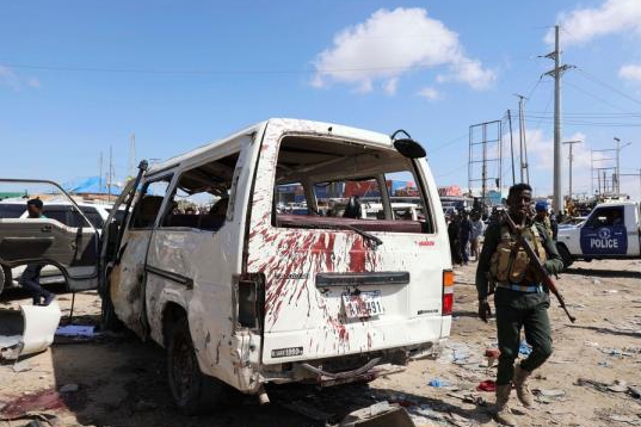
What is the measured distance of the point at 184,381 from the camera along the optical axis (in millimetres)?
3999

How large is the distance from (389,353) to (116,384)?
8.84 ft

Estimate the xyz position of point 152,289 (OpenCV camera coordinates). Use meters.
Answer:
(-1.47, 0.66, 4.51)

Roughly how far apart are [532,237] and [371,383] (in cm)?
202

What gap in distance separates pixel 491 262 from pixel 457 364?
6.49 ft

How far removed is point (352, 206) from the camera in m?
5.59

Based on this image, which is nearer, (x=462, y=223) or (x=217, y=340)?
(x=217, y=340)

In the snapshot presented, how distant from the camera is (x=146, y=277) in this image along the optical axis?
4.69 meters

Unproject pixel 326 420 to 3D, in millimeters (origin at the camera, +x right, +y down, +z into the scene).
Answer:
(44, 1529, 3836)

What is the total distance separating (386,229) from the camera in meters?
3.79

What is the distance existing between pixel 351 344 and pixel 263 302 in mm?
724

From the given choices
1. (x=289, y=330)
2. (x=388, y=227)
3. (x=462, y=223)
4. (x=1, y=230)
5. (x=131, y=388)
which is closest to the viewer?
(x=289, y=330)

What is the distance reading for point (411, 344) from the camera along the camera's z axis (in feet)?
12.3

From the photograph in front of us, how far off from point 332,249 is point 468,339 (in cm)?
424

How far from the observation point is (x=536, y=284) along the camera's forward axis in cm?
400

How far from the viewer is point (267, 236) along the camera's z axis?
3144mm

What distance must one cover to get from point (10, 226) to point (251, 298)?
14.2ft

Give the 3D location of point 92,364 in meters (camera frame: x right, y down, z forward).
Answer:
(-2.38, 1.58, 5.42)

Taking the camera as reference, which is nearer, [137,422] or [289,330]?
[289,330]

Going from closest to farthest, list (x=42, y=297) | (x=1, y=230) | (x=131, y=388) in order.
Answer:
(x=131, y=388)
(x=1, y=230)
(x=42, y=297)

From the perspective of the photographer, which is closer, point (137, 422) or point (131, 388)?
point (137, 422)

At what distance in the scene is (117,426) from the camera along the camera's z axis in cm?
390

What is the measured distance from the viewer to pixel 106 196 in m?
28.5
